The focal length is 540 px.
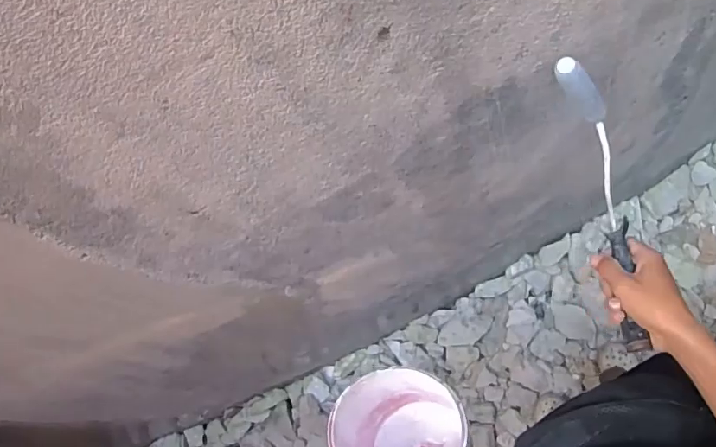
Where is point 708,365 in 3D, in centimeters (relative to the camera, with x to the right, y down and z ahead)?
(29.8, 13.9, 38.7)

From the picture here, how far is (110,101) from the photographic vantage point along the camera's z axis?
0.39m

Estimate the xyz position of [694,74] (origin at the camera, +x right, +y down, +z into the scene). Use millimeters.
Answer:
(642, -276, 849)

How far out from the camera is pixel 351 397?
2.160 feet

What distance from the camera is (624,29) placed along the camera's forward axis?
1.955ft

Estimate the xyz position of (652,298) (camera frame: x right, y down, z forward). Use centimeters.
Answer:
(26.4, 7.7, 43.5)

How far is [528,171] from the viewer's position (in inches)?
36.19

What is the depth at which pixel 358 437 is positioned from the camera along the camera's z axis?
69.2 cm

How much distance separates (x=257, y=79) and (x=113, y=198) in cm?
20.2

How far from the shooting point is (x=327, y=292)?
1.00m

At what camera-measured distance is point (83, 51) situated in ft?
1.12

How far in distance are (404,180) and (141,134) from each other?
38.6 cm

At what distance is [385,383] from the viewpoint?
2.188 ft

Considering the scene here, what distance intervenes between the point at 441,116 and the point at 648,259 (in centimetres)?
29.4

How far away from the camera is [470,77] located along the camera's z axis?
0.58 metres

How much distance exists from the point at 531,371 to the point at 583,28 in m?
1.10
